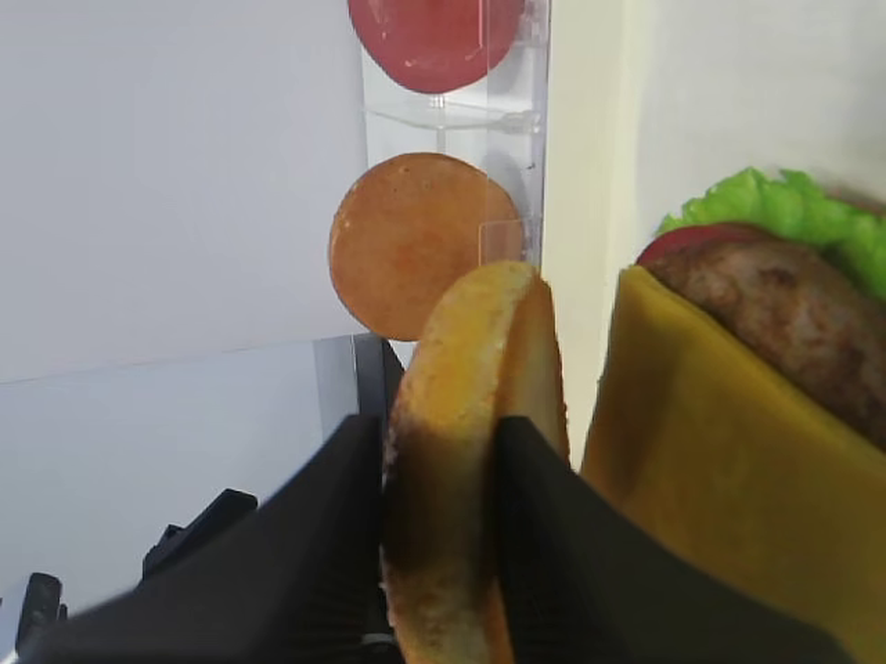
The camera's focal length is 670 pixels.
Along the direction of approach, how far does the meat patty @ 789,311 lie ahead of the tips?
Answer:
~1.5 centimetres
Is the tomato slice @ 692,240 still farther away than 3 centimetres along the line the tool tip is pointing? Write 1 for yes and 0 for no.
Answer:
1
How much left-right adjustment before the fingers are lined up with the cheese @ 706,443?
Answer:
5.7 centimetres to the right
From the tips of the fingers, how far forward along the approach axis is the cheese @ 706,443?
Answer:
~2.2 centimetres
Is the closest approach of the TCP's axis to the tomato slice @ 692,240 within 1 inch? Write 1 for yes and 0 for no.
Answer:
0
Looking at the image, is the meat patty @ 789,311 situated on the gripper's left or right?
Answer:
right
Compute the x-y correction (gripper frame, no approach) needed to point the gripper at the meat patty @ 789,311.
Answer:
6.5 centimetres to the right, 2.1 centimetres up
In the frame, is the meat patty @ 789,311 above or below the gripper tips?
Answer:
above
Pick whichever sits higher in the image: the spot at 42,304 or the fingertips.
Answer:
the spot at 42,304
